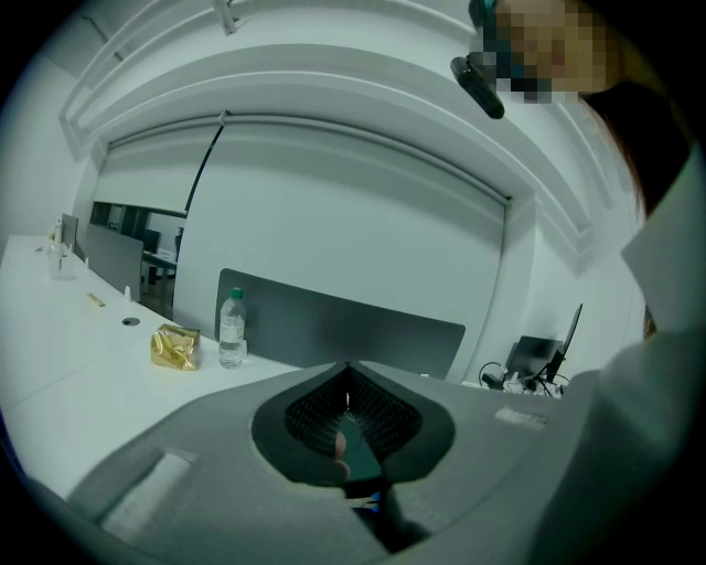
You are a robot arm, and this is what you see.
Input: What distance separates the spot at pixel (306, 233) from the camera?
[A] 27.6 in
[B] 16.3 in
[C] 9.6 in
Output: [A]
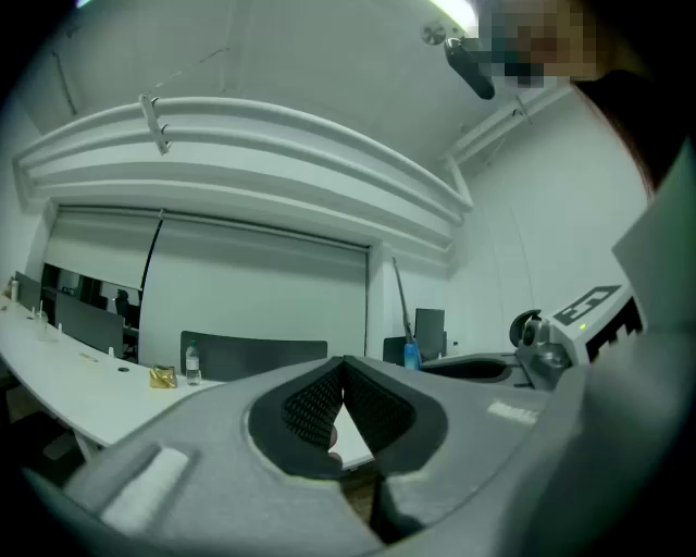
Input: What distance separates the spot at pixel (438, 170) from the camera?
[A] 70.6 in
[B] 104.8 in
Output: [A]
